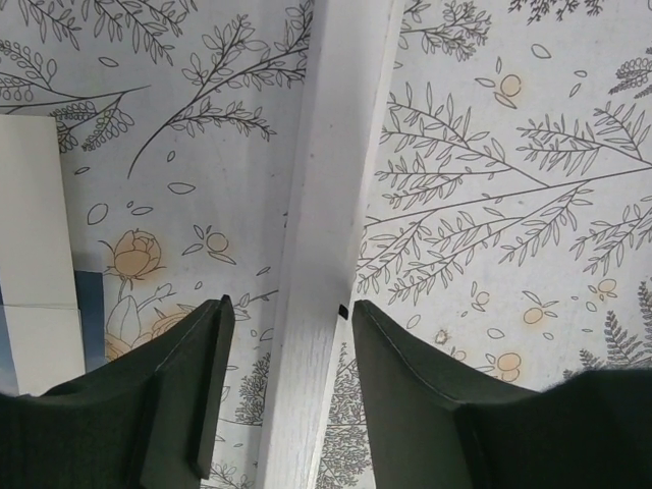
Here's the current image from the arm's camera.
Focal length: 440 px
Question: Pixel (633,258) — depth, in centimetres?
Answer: Around 19.2 cm.

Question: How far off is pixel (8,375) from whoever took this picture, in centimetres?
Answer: Around 16.0 cm.

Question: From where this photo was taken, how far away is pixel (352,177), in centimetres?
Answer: Around 14.6 cm.

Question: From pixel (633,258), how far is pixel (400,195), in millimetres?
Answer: Around 108 mm.

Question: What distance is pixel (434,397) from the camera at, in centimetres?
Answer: Around 6.6 cm.

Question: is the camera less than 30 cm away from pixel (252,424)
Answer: Yes.

